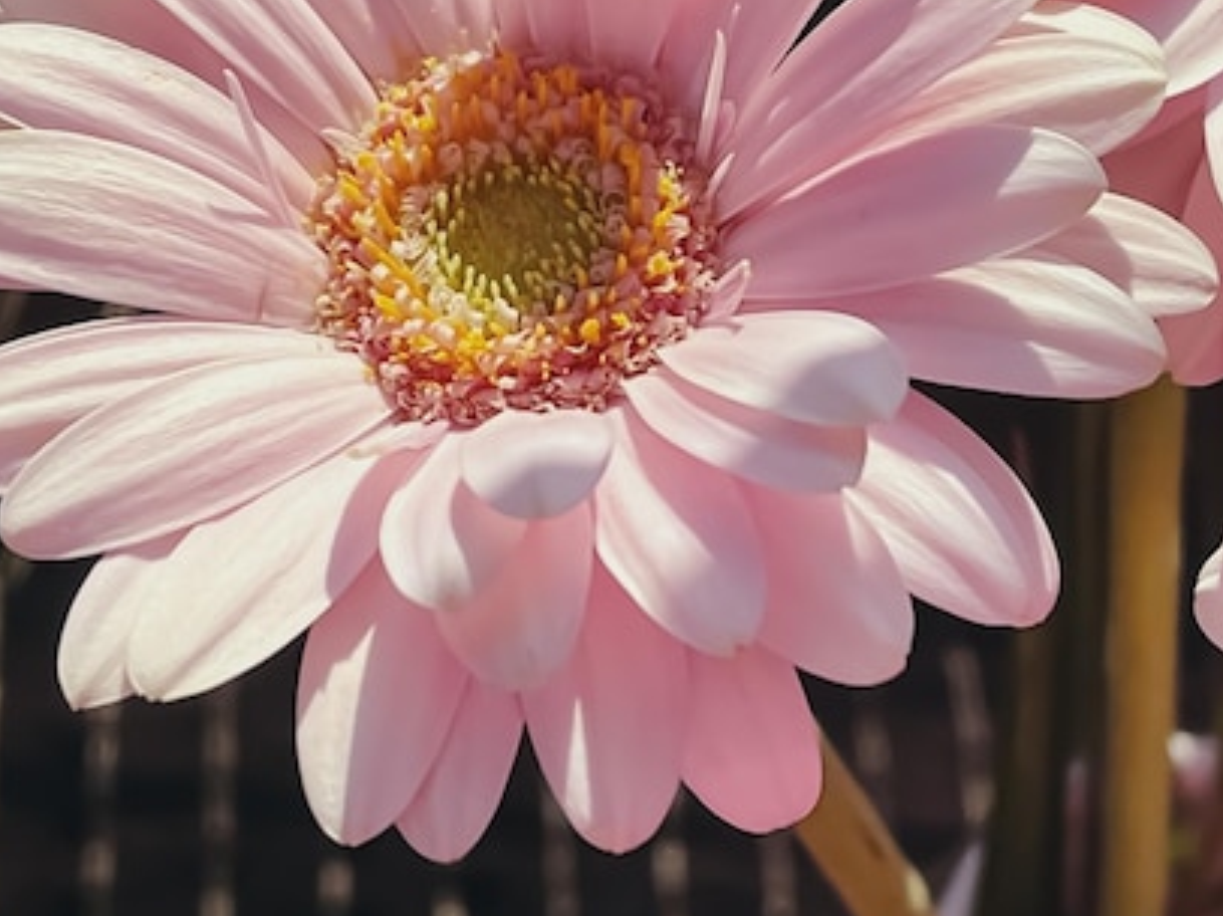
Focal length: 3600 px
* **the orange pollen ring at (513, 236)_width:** 29 mm
